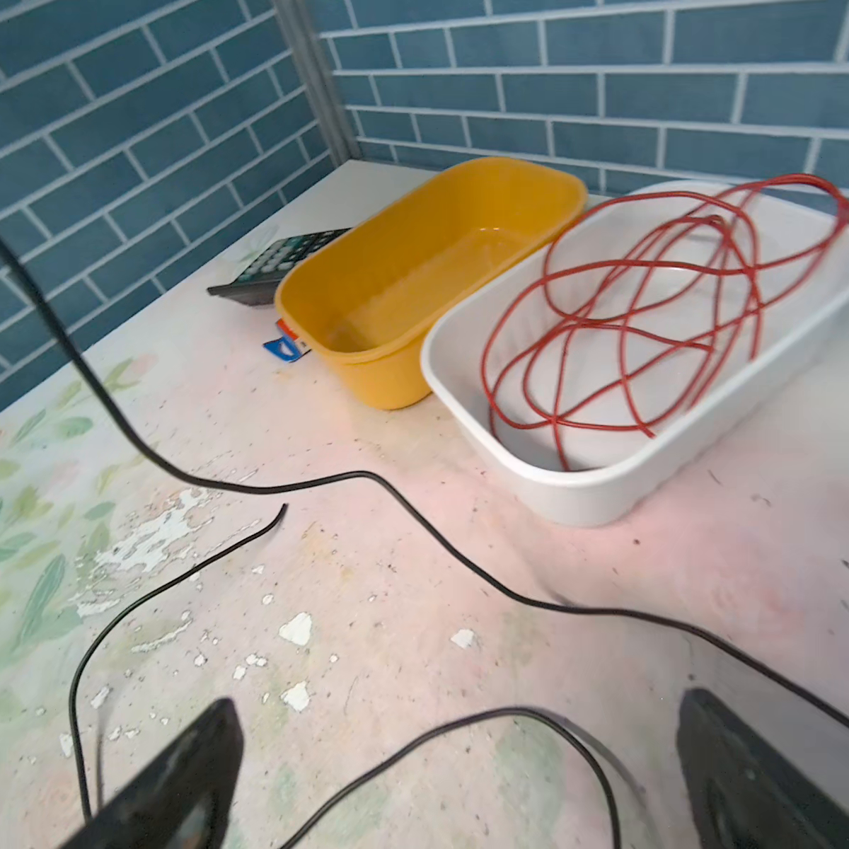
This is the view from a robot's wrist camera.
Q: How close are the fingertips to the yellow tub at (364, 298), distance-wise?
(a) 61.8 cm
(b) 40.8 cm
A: (b)
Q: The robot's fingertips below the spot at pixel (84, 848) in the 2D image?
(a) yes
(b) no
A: (b)
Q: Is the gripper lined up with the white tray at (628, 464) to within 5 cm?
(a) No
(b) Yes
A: (a)
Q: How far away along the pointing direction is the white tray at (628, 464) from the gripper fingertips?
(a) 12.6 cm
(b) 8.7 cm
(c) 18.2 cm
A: (a)
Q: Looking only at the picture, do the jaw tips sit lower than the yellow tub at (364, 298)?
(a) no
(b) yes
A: (b)
